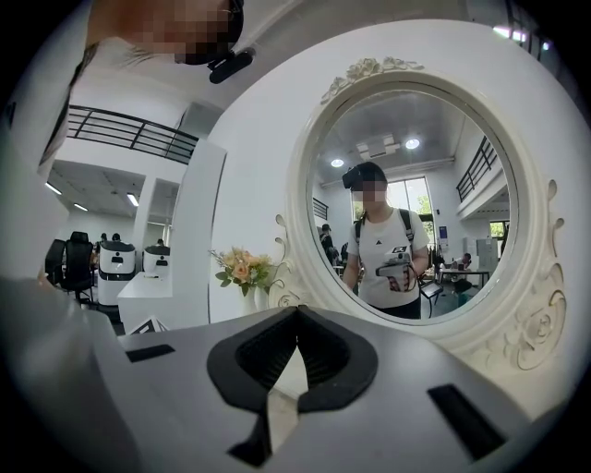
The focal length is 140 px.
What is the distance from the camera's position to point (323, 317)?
0.086 m

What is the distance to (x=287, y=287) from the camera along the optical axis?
0.333 metres

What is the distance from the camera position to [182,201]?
75.4 centimetres

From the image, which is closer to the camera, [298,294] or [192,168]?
[298,294]

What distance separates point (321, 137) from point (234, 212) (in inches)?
20.33

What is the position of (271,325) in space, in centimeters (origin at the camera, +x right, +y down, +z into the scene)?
(-1.4, 5.3, 7.5)

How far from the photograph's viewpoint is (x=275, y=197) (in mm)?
435

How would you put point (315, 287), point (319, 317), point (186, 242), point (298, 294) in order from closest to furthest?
point (319, 317) < point (315, 287) < point (298, 294) < point (186, 242)

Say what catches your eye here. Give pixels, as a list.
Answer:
- mirror [416,213]

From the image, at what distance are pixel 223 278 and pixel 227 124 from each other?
183.7cm

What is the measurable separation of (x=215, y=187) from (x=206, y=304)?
84.6 centimetres

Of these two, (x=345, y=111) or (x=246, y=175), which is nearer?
(x=345, y=111)

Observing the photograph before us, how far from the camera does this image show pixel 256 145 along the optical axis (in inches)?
24.12

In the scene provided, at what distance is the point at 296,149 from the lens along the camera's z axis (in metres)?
0.347

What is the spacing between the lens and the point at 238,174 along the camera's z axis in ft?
2.297

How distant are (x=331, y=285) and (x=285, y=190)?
10.10 inches

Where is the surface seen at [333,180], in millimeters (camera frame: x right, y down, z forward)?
(96, -142, 327)

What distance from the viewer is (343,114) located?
1.016ft
